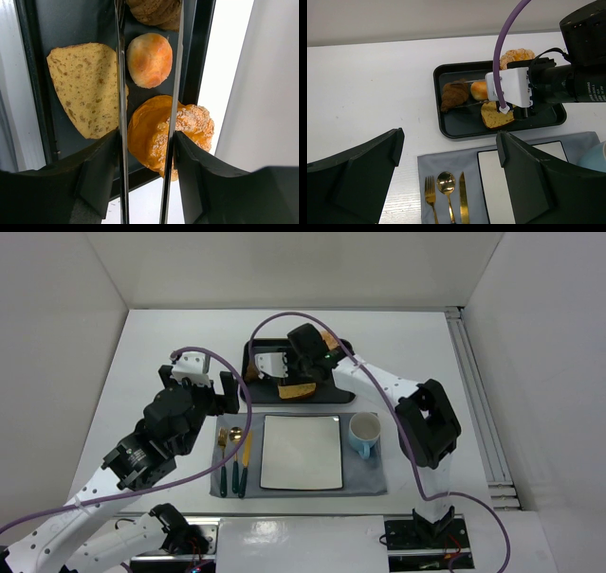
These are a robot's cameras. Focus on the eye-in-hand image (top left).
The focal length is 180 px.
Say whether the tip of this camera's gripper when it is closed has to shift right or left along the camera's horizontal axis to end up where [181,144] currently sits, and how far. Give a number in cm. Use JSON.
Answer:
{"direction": "right", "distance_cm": 2.3}

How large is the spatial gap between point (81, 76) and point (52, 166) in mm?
126

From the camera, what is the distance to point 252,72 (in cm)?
40.3

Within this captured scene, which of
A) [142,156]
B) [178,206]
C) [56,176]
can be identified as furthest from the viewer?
[178,206]

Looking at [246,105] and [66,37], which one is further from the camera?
[246,105]

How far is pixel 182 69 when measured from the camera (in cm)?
30.3

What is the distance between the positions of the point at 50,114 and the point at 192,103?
8.65 inches

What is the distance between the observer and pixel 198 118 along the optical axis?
0.250 m

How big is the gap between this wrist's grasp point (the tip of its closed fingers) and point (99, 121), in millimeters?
91

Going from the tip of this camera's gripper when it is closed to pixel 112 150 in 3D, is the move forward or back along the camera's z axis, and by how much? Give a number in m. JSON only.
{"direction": "back", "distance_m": 0.030}

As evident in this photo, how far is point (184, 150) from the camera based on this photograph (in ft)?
0.333

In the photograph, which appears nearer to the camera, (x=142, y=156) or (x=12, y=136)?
(x=12, y=136)

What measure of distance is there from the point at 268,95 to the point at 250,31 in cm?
14.1

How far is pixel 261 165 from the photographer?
42.1cm

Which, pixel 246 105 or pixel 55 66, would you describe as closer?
pixel 55 66

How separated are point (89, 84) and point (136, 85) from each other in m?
0.077

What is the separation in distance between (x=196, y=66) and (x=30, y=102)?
23.4cm

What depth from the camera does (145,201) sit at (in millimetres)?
377

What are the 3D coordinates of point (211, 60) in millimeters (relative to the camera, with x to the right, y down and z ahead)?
(106, -93, 337)

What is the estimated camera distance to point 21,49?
168 mm

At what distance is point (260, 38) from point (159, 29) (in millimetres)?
255

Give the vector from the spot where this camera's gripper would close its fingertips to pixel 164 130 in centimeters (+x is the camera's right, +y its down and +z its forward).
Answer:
(1.9, 0.5, 7.6)

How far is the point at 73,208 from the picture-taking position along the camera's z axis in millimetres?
67

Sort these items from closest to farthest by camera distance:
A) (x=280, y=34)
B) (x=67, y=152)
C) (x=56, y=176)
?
(x=56, y=176)
(x=67, y=152)
(x=280, y=34)

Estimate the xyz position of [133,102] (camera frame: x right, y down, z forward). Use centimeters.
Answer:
(-2.9, -1.1, 26.5)

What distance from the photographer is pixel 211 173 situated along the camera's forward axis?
0.063 metres

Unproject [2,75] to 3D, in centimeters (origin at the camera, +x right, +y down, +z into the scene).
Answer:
(-13.9, -3.2, 16.7)
